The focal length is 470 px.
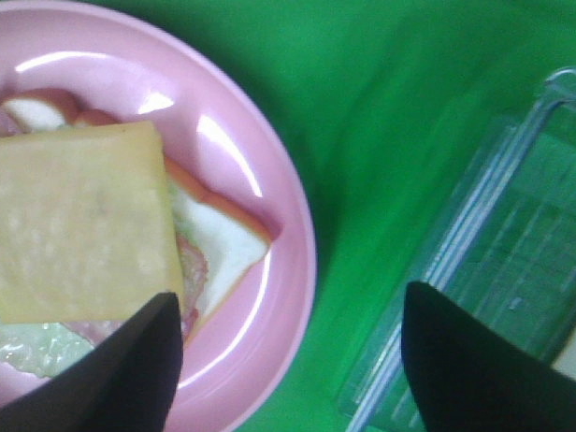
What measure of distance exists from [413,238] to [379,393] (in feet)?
0.238

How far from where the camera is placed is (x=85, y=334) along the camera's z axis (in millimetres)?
207

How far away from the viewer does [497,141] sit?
21.7 centimetres

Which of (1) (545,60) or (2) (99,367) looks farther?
(1) (545,60)

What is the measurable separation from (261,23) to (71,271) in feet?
0.439

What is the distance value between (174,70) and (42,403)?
0.493ft

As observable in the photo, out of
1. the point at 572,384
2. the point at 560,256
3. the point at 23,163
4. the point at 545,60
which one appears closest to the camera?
the point at 572,384

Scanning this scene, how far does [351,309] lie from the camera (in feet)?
0.781

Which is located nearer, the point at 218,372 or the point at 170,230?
the point at 170,230

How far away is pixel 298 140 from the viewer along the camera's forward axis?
21.6 cm

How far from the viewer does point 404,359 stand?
0.119m

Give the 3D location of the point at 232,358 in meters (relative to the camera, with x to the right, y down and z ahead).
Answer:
(-0.027, 0.070, 0.233)

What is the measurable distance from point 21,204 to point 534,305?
0.794ft

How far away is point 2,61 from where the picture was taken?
195 mm

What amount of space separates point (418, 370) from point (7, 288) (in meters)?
0.177

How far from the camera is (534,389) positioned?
0.074 metres

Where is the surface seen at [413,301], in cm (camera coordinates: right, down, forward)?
(2.9, 2.0, 11.0)

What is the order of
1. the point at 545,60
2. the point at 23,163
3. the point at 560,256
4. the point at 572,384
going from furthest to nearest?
the point at 560,256
the point at 545,60
the point at 23,163
the point at 572,384

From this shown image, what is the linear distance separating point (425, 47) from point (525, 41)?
0.043 meters

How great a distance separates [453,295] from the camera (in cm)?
23.7

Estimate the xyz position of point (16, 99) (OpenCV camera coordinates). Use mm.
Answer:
(-110, -47, 189)

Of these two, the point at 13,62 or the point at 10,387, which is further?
the point at 10,387

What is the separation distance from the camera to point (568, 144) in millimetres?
218
